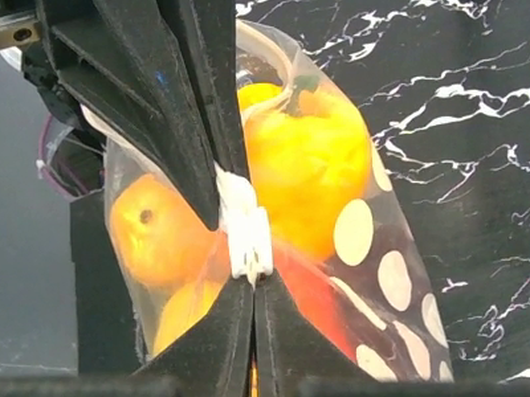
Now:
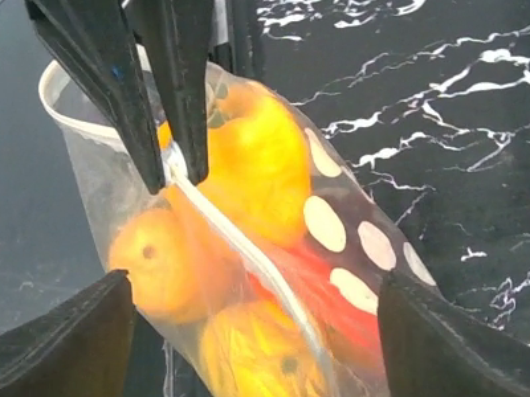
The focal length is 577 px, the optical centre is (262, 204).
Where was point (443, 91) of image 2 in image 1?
[403, 129]
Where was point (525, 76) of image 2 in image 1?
[480, 107]
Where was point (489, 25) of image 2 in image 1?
[440, 64]
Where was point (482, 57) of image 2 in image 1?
[437, 93]
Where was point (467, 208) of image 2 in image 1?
[441, 239]
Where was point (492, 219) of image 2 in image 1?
[468, 247]
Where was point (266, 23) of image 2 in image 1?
hidden
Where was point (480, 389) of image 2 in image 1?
on the gripper
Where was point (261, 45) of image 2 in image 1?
hidden
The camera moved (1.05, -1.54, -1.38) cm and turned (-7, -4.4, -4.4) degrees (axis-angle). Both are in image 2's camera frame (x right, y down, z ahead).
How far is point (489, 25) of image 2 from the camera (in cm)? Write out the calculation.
Same point in image 1: (440, 64)
Lens distortion: small
Corrected for the turn = (440, 64) rotated by (7, 4.4, 4.4) degrees = (511, -1)
Shift in y = -1 - 25 = -26 px
Pixels from centre = -1 - 204 = -205 px
Depth = (focal length * move down - pixels from centre * move ahead) / shift = (577 * (-1.54) - (-205) * (-1.38)) / (-26) = (-888.58 - 282.9) / (-26) = -1171.48 / (-26) = 45.1 cm
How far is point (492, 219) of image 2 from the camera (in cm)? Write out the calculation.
Same point in image 1: (468, 247)
Lens distortion: small
Corrected for the turn = (468, 247) rotated by (7, 4.4, 4.4) degrees = (517, 195)
Shift in x = 517 - 492 = 25 px
Pixels from centre = 517 - 262 = 255 px
Depth = (focal length * move right - pixels from centre * move ahead) / shift = (577 * 1.05 - 255 * (-1.38)) / 25 = (605.85 - (-351.9)) / 25 = 957.75 / 25 = 38.3 cm
